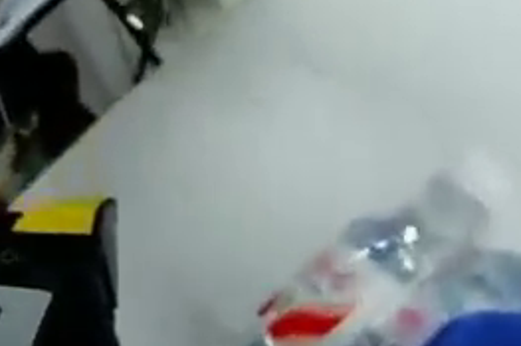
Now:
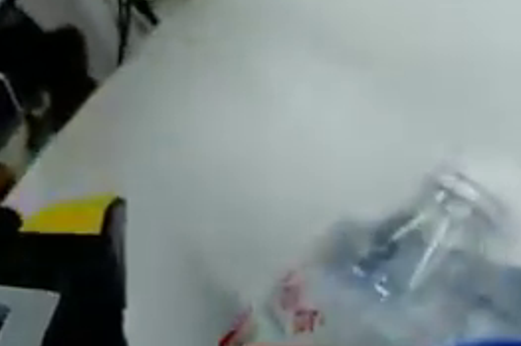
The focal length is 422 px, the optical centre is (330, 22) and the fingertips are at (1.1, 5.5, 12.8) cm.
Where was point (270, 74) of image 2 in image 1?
[281, 98]
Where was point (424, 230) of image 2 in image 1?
[430, 222]
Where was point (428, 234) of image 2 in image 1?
[433, 225]
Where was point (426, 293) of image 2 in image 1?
[433, 272]
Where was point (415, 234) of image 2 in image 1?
[422, 225]
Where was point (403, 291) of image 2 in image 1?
[412, 272]
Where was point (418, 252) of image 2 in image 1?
[425, 240]
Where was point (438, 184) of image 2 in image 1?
[441, 183]
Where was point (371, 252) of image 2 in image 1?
[385, 241]
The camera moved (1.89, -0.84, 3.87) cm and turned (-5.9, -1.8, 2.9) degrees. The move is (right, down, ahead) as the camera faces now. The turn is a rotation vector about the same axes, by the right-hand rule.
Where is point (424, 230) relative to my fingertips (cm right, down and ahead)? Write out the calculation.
In image 1: (430, 222)
Lens distortion: large, but it has little effect on this depth
Without the rotation = (430, 222) rotated by (5.9, 1.8, -2.9) degrees = (448, 167)
Parallax in y = 167 - 230 = -63 px
Pixels from centre = 167 - 22 = 145 px
Depth = (focal length * move down - pixels from centre * move ahead) / parallax = (422 * (-0.84) - 145 * 3.87) / (-63) = (-354.48 - 561.15) / (-63) = -915.63 / (-63) = 14.5 cm
Right of the camera ~ 3.6 cm
Down from the camera ~ 8.0 cm
Offset = (right, down, depth) - fingertips = (3.6, 8.0, 14.5) - (1.1, 5.5, 12.8) = (2.5, 2.5, 1.7) cm
Is that point where the fingertips would close? no
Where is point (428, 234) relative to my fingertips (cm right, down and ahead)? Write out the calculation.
In image 1: (433, 225)
Lens distortion: large, but it has little effect on this depth
Without the rotation = (433, 225) rotated by (5.9, 1.8, -2.9) degrees = (451, 170)
Parallax in y = 170 - 234 = -64 px
Pixels from centre = 170 - 22 = 148 px
Depth = (focal length * move down - pixels from centre * move ahead) / parallax = (422 * (-0.84) - 148 * 3.87) / (-64) = (-354.48 - 572.76) / (-64) = -927.24 / (-64) = 14.5 cm
Right of the camera ~ 3.8 cm
Down from the camera ~ 8.2 cm
Offset = (right, down, depth) - fingertips = (3.8, 8.2, 14.5) - (1.1, 5.5, 12.8) = (2.7, 2.7, 1.7) cm
Is that point where the fingertips would close? no
